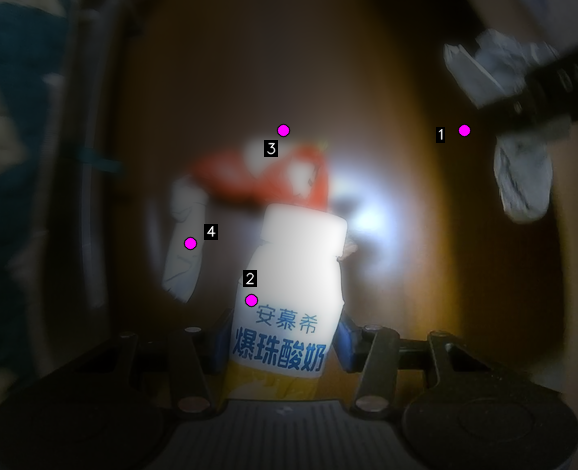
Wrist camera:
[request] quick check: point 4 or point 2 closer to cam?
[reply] point 2
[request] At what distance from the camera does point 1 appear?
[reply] 15.7 inches
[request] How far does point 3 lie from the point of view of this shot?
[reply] 15.0 inches
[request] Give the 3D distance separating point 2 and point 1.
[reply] 17.6 inches
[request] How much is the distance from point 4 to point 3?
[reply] 7.3 inches
